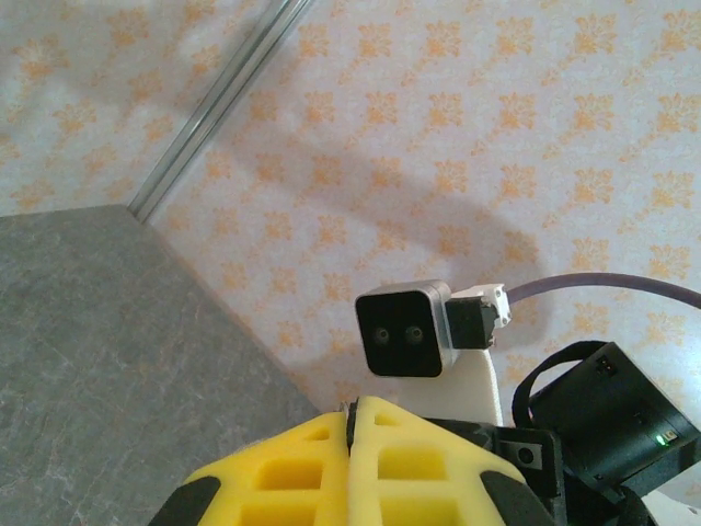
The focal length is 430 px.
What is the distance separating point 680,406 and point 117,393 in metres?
0.739

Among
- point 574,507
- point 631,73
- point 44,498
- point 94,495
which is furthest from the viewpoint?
point 631,73

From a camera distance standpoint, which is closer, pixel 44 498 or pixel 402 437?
pixel 402 437

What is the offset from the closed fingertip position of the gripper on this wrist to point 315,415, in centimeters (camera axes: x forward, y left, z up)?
(60.3, 4.8, -21.1)

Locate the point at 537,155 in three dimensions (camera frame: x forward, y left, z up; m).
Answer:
(0.586, -0.263, 0.149)

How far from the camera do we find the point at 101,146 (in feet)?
1.900

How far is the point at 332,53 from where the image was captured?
63.0 cm

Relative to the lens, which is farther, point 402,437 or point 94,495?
point 94,495

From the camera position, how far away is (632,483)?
8.82 inches

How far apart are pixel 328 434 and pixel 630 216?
631mm

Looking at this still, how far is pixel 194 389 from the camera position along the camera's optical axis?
0.556 meters

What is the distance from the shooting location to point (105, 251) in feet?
2.022

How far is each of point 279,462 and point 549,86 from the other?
628 mm

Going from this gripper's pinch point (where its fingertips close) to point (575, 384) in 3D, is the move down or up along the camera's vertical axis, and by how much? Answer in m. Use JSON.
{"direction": "down", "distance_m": 0.030}

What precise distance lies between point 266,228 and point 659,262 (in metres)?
0.574

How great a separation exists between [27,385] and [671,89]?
2.611 feet

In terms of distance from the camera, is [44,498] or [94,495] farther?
[94,495]

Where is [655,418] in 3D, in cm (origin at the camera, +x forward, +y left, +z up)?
(20.2, -14.7, -7.3)

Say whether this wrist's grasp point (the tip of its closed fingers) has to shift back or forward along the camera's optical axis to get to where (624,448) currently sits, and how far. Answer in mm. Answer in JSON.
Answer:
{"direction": "forward", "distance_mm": 113}

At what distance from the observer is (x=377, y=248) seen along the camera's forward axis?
2.209 feet

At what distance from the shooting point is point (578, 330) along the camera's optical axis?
61.8 cm

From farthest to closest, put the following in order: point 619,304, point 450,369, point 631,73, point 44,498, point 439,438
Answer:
point 619,304 > point 631,73 > point 44,498 > point 450,369 > point 439,438

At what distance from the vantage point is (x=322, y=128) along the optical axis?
0.657m

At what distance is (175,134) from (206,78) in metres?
0.107

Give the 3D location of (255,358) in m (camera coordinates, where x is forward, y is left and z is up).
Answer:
(0.687, 0.143, -0.151)

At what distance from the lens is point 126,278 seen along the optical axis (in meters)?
0.610

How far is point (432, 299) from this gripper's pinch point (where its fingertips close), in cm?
10.6
